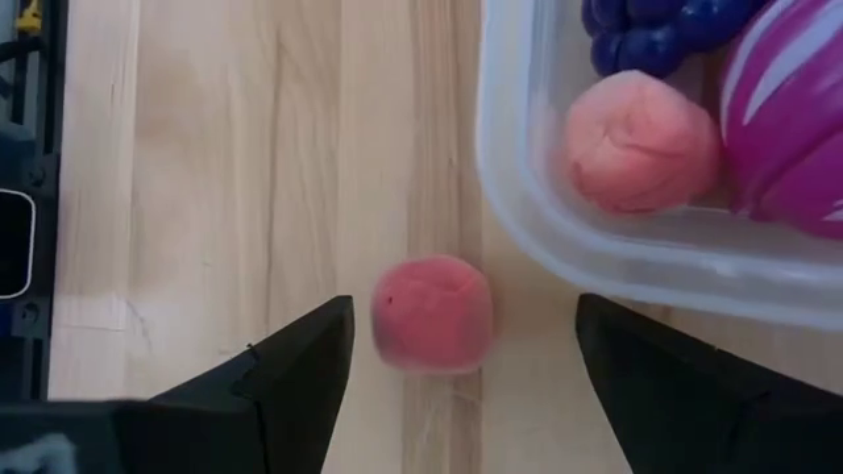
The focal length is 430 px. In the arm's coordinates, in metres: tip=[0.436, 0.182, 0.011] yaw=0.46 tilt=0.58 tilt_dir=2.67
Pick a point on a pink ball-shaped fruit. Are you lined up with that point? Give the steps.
Pink ball-shaped fruit: at (434, 314)
Where the gripper would land: (463, 311)
Gap right in the picture ~ -0.005 m
Gap up in the picture ~ -0.001 m
Picture right, in the arm's axes = (cos(yaw), sin(yaw)) = (cos(0.46), sin(0.46)) = (0.896, 0.444)
Picture up, in the arm's axes = (-sin(yaw), cos(yaw)) = (-0.444, 0.896)
Move = gap right * picture right + gap up * picture up = -0.005 * (0.896, 0.444) + (-0.001) * (-0.444, 0.896) = (-0.004, -0.003) m
Target = tip + move = (0.436, 0.182) + (-0.004, -0.003) = (0.432, 0.179) m
Length of the move = sqrt((-0.004)**2 + (-0.003)**2) = 0.005 m
Lined up (within 0.02 m)? 0.005 < 0.02, so yes
